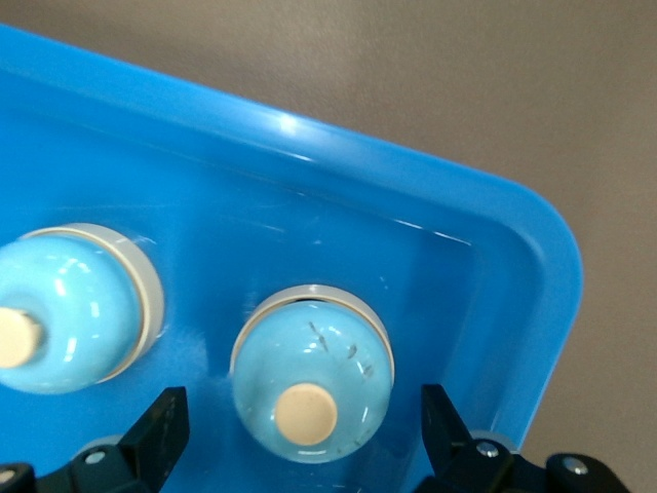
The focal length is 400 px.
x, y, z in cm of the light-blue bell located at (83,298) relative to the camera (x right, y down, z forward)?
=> (-8.2, 1.7, 13.1)
